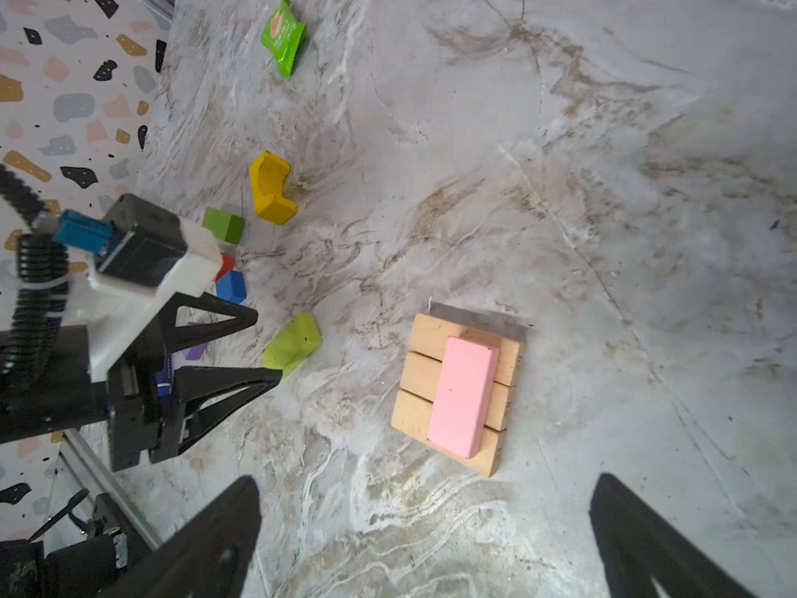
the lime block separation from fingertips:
9.2 in
